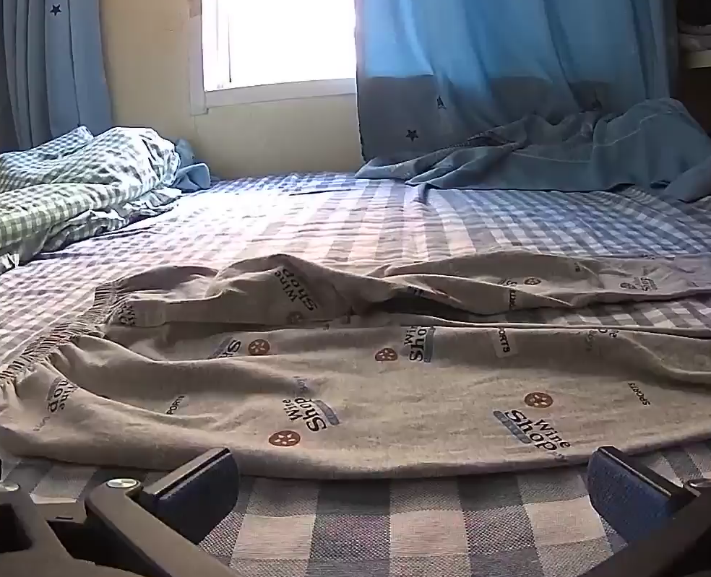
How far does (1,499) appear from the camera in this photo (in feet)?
0.242

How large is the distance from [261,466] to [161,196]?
1.049 meters

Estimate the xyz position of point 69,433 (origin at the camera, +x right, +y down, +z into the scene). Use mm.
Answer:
(-164, 79, 267)

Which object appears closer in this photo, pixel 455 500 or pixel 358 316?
pixel 455 500

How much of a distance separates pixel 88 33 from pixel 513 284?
1.594 meters

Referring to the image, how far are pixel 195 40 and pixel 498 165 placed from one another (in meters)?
1.000

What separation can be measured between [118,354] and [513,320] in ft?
0.998

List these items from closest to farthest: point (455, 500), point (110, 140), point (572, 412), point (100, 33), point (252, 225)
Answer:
point (455, 500), point (572, 412), point (252, 225), point (110, 140), point (100, 33)

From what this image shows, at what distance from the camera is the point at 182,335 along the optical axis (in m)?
0.422

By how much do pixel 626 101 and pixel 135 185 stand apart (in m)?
1.335

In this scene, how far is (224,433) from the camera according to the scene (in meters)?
0.283

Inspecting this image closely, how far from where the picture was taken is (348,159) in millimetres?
1564

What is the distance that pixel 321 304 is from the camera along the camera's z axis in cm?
44.5

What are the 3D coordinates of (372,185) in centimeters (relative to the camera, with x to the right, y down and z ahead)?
(3.8, -24.1, 125.6)

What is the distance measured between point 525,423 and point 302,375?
0.475ft

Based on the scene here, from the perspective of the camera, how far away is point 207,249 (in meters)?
0.751

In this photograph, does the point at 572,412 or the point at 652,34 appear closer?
the point at 572,412

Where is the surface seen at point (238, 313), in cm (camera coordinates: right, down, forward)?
(-9.4, 1.9, 42.7)

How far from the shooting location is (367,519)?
0.713ft

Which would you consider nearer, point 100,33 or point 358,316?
point 358,316

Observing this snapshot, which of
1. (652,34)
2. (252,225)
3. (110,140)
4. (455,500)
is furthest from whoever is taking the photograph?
(652,34)

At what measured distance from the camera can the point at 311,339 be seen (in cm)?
39.7

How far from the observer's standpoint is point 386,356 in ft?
1.217
